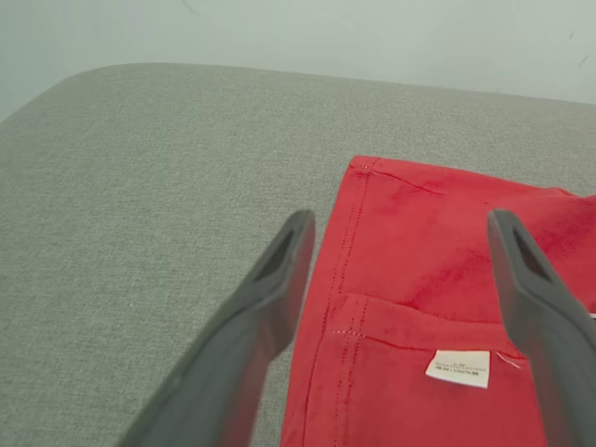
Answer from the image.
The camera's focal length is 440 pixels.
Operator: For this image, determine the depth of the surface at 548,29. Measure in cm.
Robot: I'd say 53.4 centimeters.
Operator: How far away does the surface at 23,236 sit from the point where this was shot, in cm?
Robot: About 28.8 centimeters.
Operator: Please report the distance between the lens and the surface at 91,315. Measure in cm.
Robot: Maybe 24.4 centimeters.
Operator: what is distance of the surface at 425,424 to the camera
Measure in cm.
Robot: Roughly 18.7 centimeters from the viewpoint.
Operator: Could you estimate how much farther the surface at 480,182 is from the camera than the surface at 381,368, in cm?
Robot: Close to 7.6 centimeters.
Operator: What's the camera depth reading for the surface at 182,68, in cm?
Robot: 48.6 centimeters.
